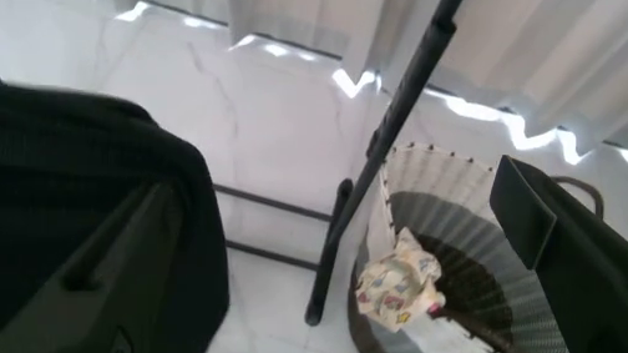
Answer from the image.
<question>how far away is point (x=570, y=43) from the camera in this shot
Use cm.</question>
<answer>It's roughly 109.8 cm from the lens.</answer>
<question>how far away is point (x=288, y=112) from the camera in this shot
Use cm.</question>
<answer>It's roughly 126.9 cm from the lens.</answer>
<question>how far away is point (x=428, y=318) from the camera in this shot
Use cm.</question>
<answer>It's roughly 58.4 cm from the lens.</answer>
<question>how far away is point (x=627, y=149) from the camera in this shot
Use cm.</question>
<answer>It's roughly 137.0 cm from the lens.</answer>
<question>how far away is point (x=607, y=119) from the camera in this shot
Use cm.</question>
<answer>It's roughly 124.1 cm from the lens.</answer>
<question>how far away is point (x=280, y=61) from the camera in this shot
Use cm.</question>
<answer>It's roughly 135.6 cm from the lens.</answer>
